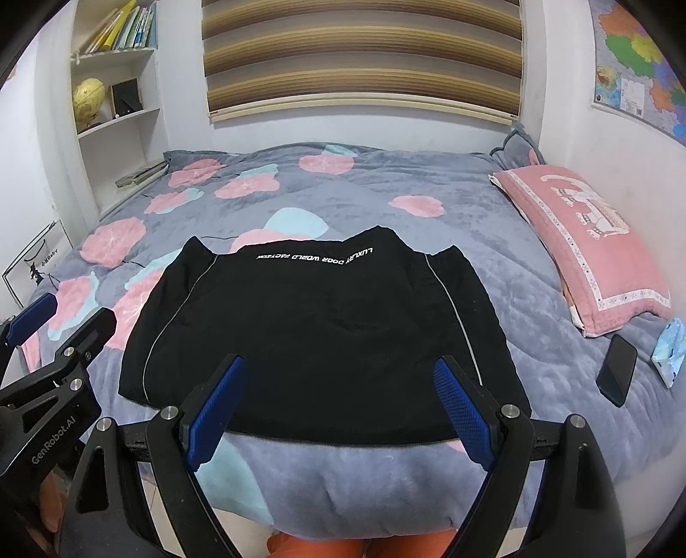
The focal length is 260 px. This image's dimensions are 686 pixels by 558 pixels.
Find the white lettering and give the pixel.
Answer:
(315, 258)

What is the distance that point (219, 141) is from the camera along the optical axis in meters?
1.08

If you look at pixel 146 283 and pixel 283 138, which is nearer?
pixel 146 283

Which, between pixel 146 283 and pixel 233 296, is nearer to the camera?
pixel 233 296

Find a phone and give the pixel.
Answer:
(616, 370)

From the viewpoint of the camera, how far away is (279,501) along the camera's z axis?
8.08 inches

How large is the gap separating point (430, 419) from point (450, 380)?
0.17 m

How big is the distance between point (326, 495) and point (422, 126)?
4.029 ft

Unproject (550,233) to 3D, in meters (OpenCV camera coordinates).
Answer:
(0.543, -0.135, 0.525)

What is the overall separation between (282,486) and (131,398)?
9.36 inches

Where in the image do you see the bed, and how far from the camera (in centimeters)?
[386, 171], 89.4 centimeters

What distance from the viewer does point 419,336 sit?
0.963ft

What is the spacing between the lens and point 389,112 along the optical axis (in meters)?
0.94

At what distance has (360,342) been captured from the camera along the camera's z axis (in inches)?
10.82

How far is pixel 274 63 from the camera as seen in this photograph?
2.614ft

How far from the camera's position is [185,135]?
41.27 inches

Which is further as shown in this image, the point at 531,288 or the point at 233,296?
the point at 531,288

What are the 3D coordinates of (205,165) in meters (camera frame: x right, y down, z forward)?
(-0.654, -0.573, 1.059)

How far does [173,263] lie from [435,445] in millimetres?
480

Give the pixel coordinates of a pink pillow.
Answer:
[583,240]

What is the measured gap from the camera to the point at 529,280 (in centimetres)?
46.7
